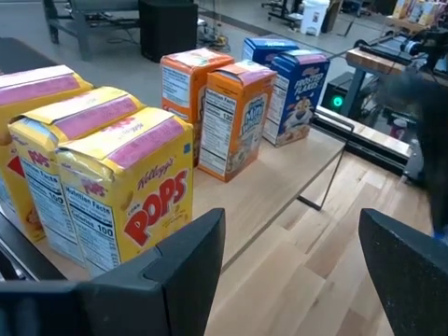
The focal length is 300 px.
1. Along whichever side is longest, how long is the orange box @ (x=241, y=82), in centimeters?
about 13 cm
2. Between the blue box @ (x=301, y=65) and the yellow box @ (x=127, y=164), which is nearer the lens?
the yellow box
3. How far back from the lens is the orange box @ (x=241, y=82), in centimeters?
about 28 cm
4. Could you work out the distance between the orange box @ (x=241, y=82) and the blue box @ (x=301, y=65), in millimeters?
about 120 mm
